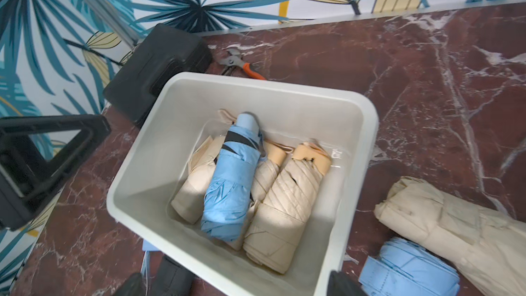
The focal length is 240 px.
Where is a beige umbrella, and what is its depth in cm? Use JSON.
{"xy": [472, 251], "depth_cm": 23.1}
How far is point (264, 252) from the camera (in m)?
0.312
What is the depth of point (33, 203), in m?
0.161
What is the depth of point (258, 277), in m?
0.288
